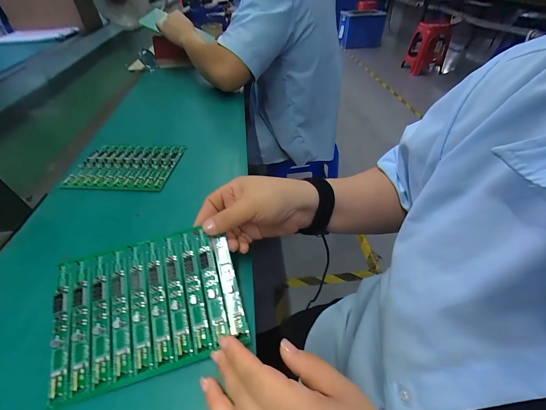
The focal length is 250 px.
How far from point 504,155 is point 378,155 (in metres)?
2.589

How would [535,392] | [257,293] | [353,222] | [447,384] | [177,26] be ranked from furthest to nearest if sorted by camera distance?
[257,293] > [177,26] > [353,222] > [447,384] > [535,392]

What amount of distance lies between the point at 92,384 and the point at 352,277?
1009 mm

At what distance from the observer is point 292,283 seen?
107.3cm

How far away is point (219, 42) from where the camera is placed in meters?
0.575

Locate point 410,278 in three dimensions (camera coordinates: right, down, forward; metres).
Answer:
(0.117, 0.062, 0.211)

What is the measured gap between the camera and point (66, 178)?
1.323 feet

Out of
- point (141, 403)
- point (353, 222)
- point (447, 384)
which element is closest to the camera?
point (447, 384)

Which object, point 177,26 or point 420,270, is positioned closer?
point 420,270

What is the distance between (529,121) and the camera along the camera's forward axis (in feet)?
0.524

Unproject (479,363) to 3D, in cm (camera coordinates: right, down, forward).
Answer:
(13.3, 10.1, 15.9)

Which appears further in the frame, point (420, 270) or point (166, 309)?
point (166, 309)

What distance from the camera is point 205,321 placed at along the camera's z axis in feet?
0.744

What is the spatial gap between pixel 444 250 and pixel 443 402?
0.103 m

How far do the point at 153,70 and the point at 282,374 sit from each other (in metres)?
0.929

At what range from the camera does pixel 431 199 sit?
22.5 centimetres

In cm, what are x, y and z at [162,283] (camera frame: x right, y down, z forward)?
(-10.5, 7.4, 24.0)

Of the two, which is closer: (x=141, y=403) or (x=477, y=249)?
(x=477, y=249)

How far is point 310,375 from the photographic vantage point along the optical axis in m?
0.181

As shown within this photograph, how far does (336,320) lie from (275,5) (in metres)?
0.713

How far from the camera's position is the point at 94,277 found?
241 mm

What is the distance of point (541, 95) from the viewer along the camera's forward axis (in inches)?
6.08

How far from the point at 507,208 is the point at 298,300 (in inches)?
36.82
